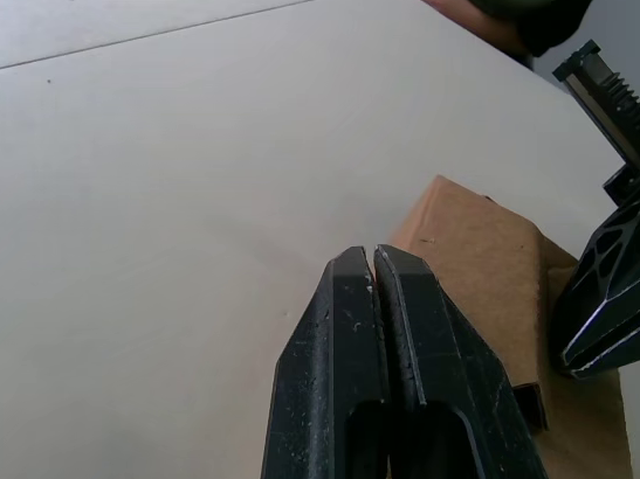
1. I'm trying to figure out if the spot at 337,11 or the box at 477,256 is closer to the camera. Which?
box at 477,256
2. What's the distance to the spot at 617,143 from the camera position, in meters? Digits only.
0.150
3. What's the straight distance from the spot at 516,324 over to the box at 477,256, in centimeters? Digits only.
2.1
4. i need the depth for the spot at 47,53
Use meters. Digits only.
0.212
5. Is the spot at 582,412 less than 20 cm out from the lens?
yes
